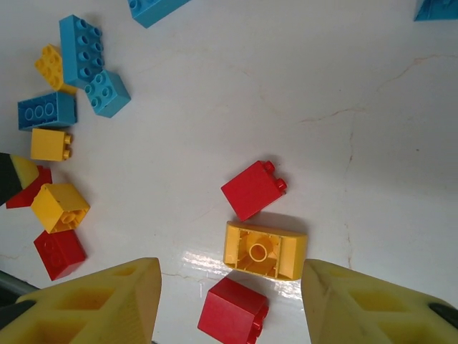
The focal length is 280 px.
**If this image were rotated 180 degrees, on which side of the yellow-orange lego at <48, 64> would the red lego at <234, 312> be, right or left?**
Left.

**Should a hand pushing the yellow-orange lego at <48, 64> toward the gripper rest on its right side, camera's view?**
No.

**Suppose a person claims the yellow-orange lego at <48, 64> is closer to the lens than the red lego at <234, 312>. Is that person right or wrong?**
Wrong.

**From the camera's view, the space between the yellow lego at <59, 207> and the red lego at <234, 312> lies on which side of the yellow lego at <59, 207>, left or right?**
Right.

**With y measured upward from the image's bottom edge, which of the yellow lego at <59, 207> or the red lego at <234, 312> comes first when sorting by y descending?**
The yellow lego.

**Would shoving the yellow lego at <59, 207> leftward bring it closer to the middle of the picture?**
No.

